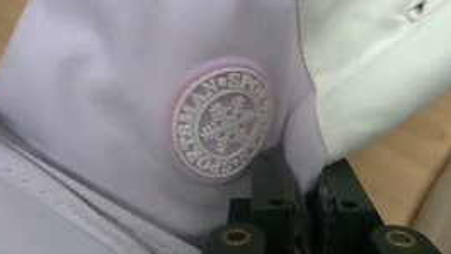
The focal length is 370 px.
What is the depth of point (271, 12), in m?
0.088
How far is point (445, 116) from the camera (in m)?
0.197
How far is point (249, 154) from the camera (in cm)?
9.6
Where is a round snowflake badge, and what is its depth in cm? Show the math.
Location: (225, 125)
Opposite edges: (184, 95), (260, 146)
Apparent size = √((260 − 184)² + (146 − 95)²) = 92 px
Actual size ≈ 2.3 cm
Depth = focal length × actual size ÷ apparent size = 370 × 2.3 ÷ 92 = 9.2 cm
